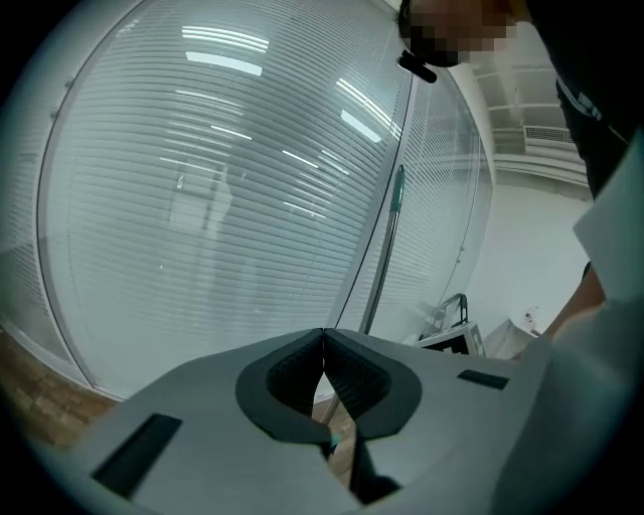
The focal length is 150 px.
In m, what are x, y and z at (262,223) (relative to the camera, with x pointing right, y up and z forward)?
(-0.139, 0.077, 0.334)

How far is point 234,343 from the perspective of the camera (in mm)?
390

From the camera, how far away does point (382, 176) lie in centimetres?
43.6

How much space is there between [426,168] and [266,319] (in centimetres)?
83.3

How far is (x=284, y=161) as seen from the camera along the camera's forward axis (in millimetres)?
309

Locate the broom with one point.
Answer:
[389,246]

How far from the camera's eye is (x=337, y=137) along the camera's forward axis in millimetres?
339

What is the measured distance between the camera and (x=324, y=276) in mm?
457

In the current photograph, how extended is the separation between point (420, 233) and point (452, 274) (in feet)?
2.496

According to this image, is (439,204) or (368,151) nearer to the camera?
(368,151)

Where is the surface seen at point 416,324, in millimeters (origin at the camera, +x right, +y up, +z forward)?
(664, -479, 925)

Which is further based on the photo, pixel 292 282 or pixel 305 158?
pixel 292 282

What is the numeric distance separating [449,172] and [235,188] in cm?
98.2

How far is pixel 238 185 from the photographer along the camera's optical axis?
0.935ft

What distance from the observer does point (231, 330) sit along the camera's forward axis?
0.375m

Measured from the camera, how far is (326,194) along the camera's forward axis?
378 mm

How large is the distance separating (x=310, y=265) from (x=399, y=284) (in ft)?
1.517

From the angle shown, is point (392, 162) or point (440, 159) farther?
point (440, 159)
